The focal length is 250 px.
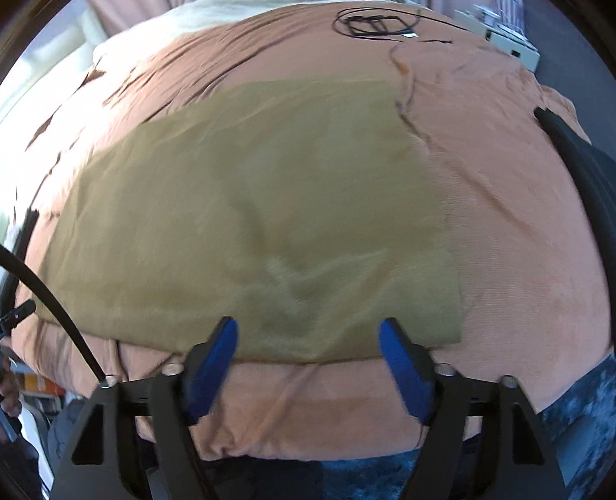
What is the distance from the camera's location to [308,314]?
16.3 centimetres

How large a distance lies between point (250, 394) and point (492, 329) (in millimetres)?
177

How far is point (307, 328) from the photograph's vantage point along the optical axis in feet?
0.522

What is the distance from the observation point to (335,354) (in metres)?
0.149

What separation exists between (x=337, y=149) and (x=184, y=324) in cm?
19.8

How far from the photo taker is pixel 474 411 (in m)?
0.058

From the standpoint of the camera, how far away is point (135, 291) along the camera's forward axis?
19.1 centimetres

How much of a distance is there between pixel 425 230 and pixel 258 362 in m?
0.153

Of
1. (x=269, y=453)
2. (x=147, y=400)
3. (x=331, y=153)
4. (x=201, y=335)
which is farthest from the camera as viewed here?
(x=331, y=153)

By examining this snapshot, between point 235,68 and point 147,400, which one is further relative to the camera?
point 235,68

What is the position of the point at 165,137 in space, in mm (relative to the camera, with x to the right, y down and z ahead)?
(-197, -158, 284)

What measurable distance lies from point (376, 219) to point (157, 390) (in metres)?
0.173

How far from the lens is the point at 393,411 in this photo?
0.130m

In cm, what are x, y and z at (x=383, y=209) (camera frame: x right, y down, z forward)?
(5.8, -3.2, 18.7)

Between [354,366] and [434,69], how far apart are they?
447mm

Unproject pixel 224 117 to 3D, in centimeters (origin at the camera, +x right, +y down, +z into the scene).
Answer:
(-10.4, -16.7, 27.4)

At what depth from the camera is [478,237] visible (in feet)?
0.557

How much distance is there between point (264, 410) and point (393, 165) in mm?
217

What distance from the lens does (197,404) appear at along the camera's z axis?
0.211 feet

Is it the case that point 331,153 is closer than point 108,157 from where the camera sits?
Yes

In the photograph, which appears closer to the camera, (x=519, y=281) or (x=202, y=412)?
(x=202, y=412)

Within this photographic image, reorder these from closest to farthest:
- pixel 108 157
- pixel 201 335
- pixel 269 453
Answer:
1. pixel 269 453
2. pixel 201 335
3. pixel 108 157

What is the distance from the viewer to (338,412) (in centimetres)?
13.4
